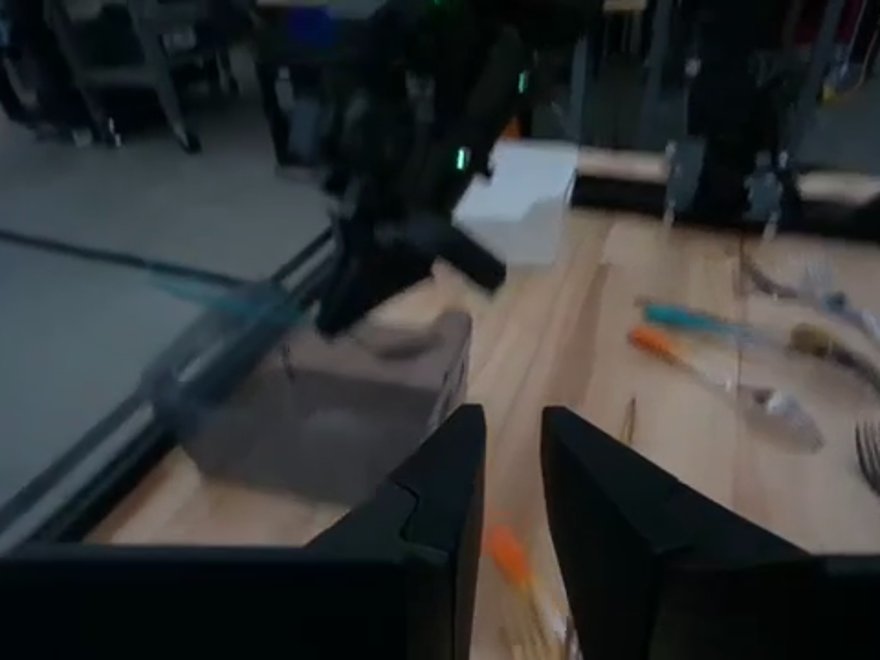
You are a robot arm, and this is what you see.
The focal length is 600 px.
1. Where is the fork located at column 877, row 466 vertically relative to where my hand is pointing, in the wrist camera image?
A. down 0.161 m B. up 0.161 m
A
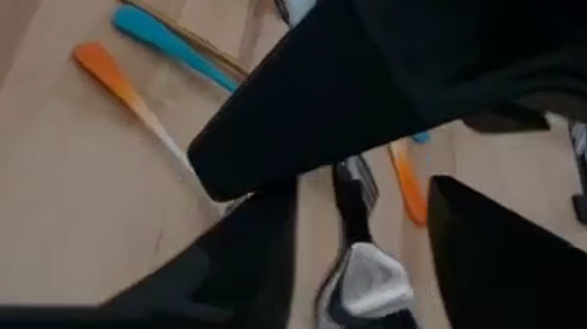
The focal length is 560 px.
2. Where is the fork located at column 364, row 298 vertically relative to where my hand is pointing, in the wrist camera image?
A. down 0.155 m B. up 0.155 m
A
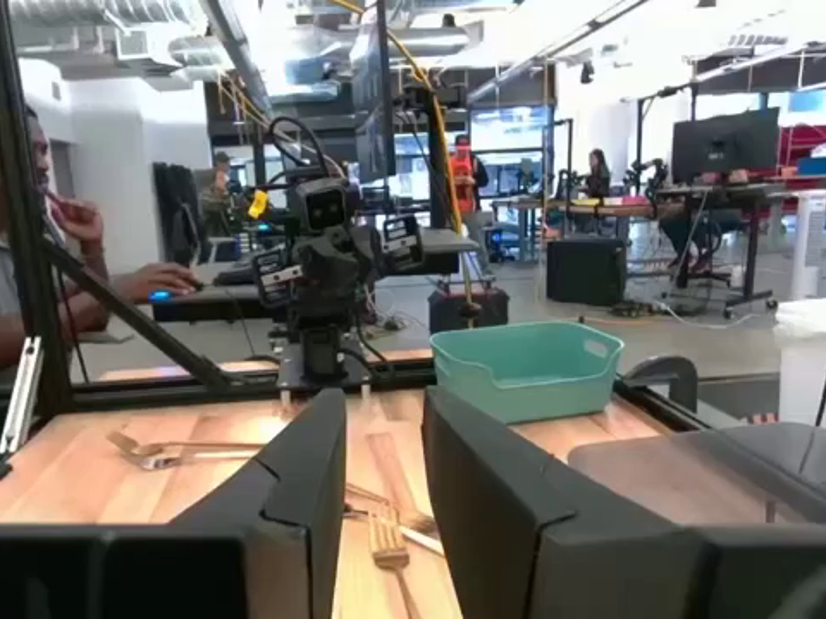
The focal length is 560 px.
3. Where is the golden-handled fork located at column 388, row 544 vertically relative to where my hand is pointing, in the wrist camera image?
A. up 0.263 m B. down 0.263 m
B
